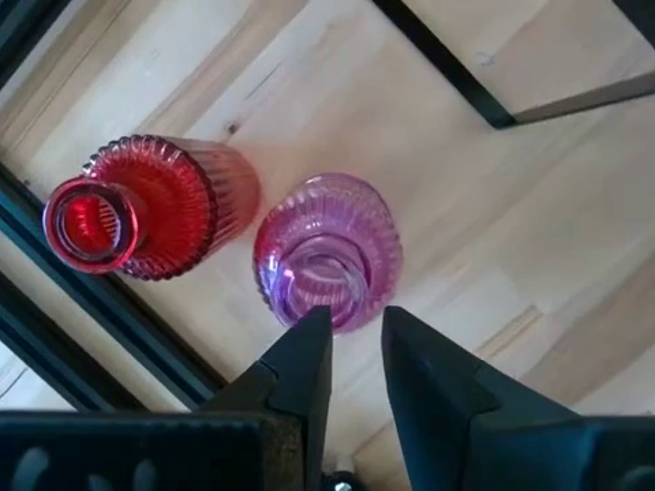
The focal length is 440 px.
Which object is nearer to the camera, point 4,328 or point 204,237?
point 204,237

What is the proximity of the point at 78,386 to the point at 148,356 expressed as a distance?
2.04 inches

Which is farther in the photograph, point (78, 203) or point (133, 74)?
point (133, 74)

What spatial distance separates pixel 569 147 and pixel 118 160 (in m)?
0.226

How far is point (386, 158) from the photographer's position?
9.79 inches

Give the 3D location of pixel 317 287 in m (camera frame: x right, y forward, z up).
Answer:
(-0.003, 0.139, -0.013)

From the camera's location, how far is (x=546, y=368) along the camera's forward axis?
267 mm

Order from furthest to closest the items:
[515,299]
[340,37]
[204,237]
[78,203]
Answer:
[515,299] > [340,37] > [204,237] > [78,203]

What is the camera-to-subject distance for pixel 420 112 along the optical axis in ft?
0.796

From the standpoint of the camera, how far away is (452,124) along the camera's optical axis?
24.3 centimetres

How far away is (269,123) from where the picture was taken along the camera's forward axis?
248 mm

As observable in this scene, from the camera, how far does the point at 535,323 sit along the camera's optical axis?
0.262m

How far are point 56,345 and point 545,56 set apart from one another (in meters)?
0.328

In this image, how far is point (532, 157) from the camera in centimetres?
24.4

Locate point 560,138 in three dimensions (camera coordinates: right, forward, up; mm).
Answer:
(127, 242, 58)

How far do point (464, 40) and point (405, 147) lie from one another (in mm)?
63

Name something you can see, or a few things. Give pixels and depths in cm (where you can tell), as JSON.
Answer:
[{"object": "pink ribbed vase", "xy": [326, 257]}, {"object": "red vase", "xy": [142, 203], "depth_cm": 14.2}]

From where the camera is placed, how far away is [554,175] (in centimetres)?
24.5
